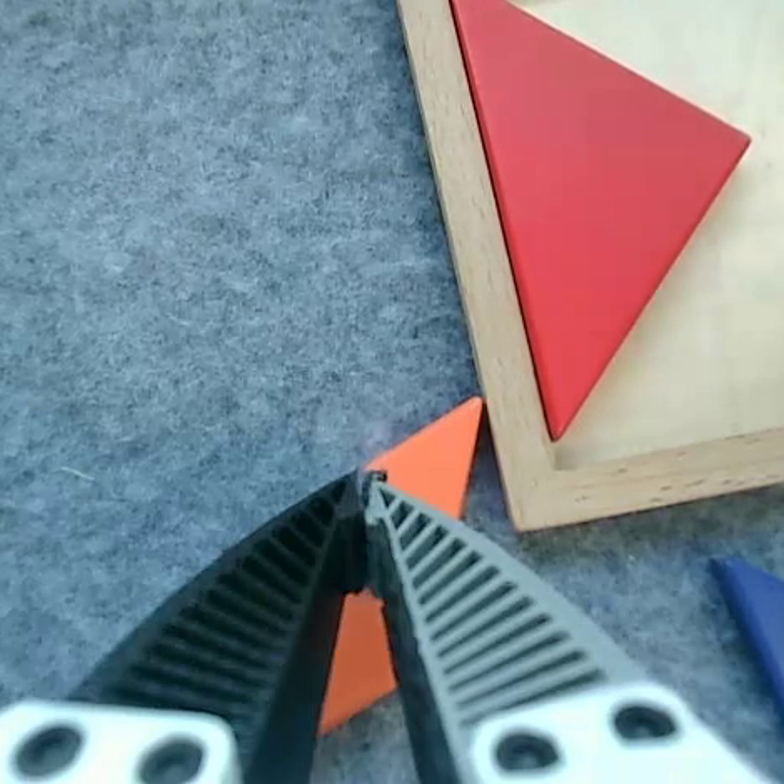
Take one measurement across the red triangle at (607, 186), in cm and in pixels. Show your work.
True size ≈ 4.5 cm
Opposite edges: (500, 211), (739, 157)
Size in pixels = sqrt((739 - 500)^2 + (211 - 157)^2) = 245 px
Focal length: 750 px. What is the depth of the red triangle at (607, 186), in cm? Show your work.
Distance from the camera = focal length * true size / size in pixels = 750 * 4.5 / 245 = 13.8 cm
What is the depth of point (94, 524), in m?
0.143
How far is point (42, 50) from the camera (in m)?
0.164
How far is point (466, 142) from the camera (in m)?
0.144
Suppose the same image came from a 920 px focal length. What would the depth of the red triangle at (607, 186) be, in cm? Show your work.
Distance from the camera = focal length * true size / size in pixels = 920 * 4.5 / 245 = 16.9 cm
